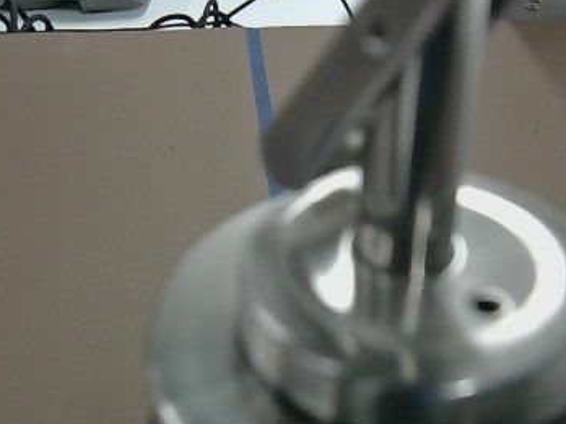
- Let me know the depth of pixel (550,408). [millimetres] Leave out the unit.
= 137
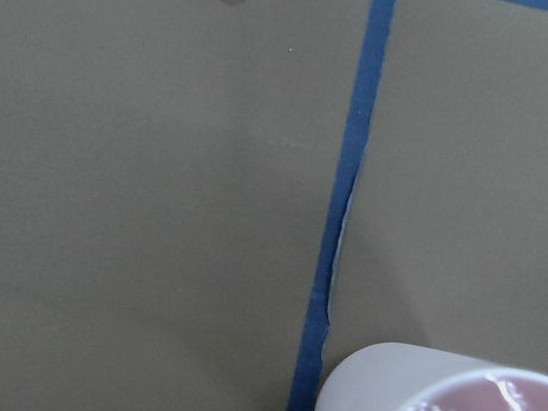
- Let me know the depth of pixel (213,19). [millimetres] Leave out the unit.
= 215
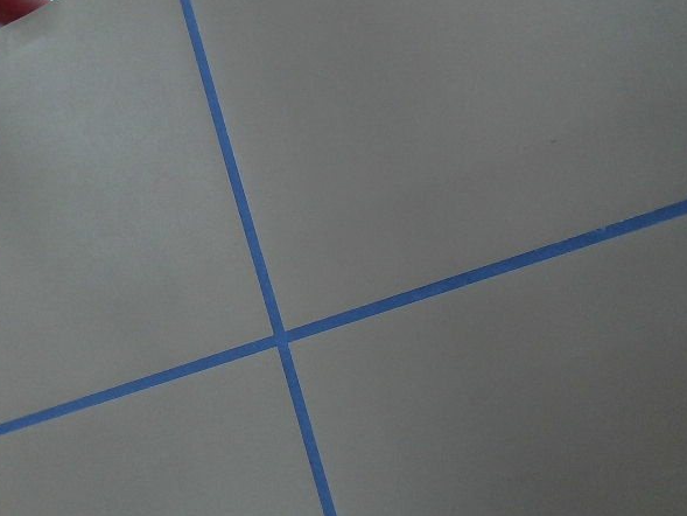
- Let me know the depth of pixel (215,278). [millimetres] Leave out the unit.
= 479
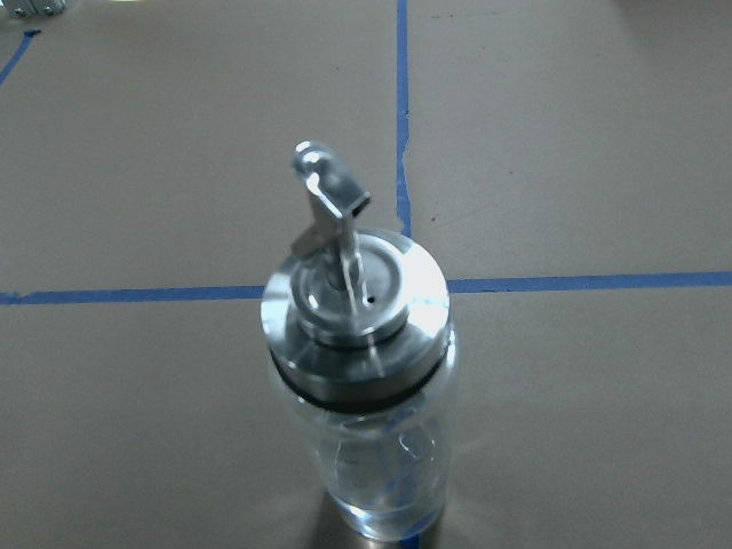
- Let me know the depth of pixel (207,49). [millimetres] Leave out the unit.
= 525
